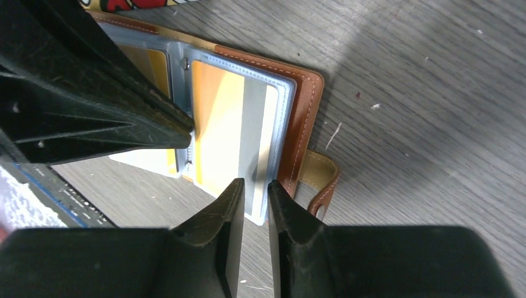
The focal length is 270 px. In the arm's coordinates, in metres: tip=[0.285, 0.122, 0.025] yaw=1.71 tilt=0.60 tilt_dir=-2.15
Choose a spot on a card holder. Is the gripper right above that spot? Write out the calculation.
Card holder: at (307, 167)
Going straight down, the gripper lands at: (257, 181)
Offset right in the image ~ 0.026 m
Offset up in the image ~ 0.012 m
Image right, in the arm's axes = (cos(yaw), sin(yaw)) = (cos(1.71), sin(1.71)) = (-0.139, 0.990)
Image up, in the arm's axes = (-sin(yaw), cos(yaw)) = (-0.990, -0.139)
Move = offset right * image right + offset up * image up = 0.026 * (-0.139, 0.990) + 0.012 * (-0.990, -0.139) = (-0.015, 0.024) m
Target = tip + move = (0.285, 0.122) + (-0.015, 0.024) = (0.270, 0.146) m
Distance to move = sqrt((-0.015)**2 + 0.024**2) = 0.028 m
Lined up (within 0.02 m)? 0.028 >= 0.02, so no
